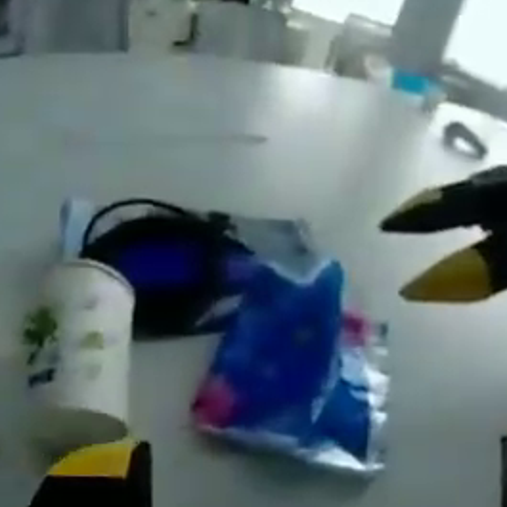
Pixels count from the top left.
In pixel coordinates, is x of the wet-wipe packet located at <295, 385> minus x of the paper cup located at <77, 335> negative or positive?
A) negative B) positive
B)
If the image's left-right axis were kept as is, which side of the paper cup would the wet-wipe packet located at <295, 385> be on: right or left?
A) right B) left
A)
